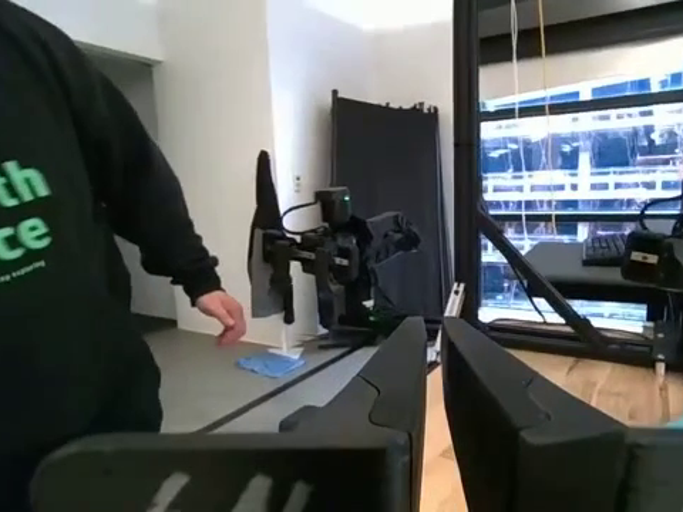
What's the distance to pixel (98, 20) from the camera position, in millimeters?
It's about 3353 mm away.
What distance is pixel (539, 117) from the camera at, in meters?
3.801 m, roughly.
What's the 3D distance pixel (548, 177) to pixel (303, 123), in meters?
Around 2.126 m, point to point.
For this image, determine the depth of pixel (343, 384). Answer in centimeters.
The depth is 291.5 cm.
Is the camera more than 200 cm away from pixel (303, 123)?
yes
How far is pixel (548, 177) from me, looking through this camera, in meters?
3.830 m, roughly.
